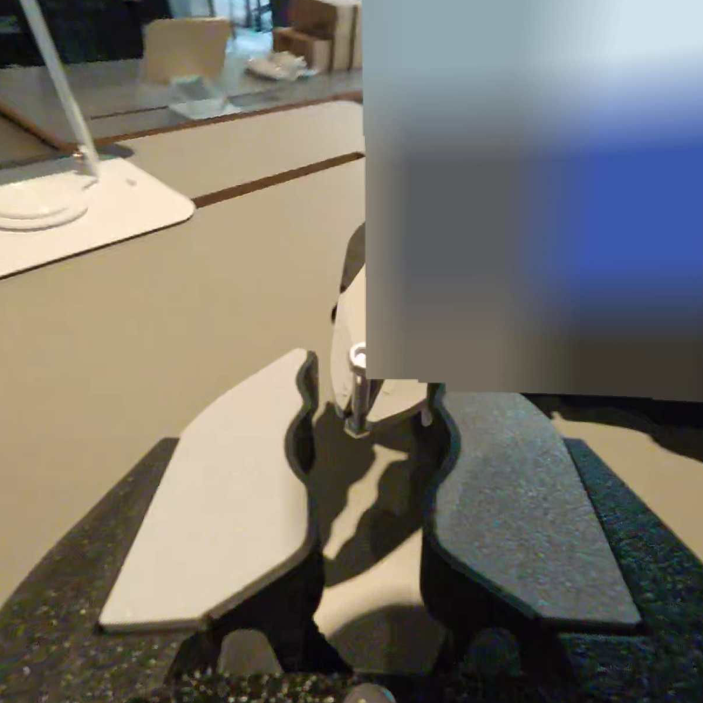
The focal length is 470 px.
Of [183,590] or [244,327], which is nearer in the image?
[183,590]

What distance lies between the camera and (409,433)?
286mm

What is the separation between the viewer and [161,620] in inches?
2.38

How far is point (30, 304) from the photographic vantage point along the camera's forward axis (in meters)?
0.341

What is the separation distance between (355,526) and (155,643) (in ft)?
0.613

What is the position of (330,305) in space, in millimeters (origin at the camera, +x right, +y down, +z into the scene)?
(-16, -34, 379)

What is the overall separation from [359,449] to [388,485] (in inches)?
1.14

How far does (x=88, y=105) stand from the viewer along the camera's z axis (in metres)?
1.819

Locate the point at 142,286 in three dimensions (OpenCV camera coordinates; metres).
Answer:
(-0.157, -0.047, 0.370)

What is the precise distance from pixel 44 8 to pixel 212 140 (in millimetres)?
2083

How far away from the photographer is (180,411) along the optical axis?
282 mm

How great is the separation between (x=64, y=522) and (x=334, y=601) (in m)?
0.134

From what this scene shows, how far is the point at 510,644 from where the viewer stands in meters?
0.056

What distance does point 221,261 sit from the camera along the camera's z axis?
40.7 centimetres

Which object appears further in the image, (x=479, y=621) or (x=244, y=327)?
(x=244, y=327)

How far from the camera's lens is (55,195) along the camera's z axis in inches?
17.24

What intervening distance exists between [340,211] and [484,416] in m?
0.431

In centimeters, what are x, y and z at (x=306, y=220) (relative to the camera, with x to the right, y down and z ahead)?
(-4.3, -12.5, 47.9)

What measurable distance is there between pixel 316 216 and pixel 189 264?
146 millimetres

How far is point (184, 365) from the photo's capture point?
1.023ft
